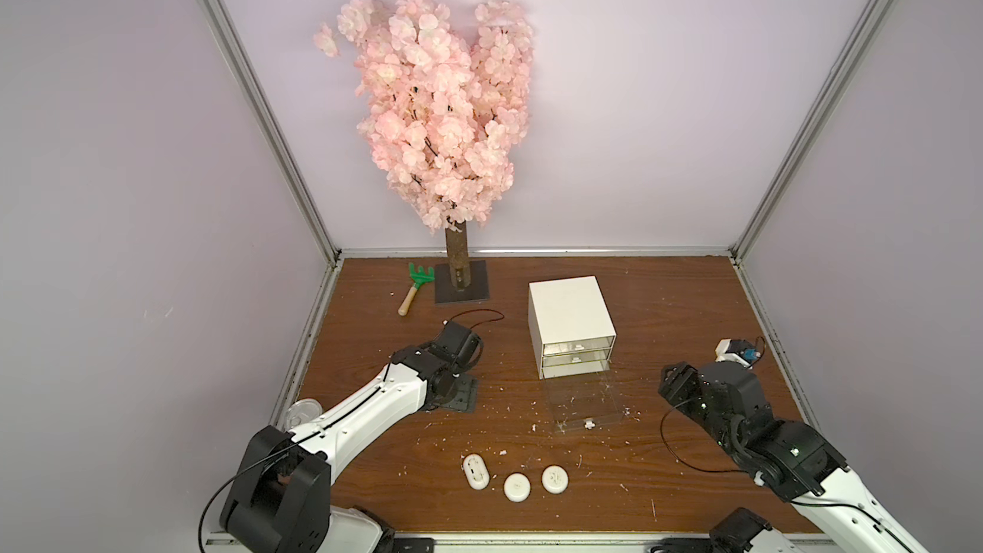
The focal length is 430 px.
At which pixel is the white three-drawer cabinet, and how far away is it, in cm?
(572, 327), 90.0 cm
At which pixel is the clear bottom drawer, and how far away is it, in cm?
(575, 404), 93.9 cm
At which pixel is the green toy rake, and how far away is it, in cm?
(419, 276), 117.9 cm
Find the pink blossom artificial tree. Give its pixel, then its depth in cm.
(446, 119), 67.1 cm
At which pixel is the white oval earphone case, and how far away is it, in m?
(477, 472), 0.827 m
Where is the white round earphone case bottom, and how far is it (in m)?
(517, 486), 0.815 m
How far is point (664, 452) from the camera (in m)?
0.87
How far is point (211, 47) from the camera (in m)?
0.81
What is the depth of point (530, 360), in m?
1.00
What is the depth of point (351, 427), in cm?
48.9
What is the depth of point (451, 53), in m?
0.63
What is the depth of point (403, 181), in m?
0.81
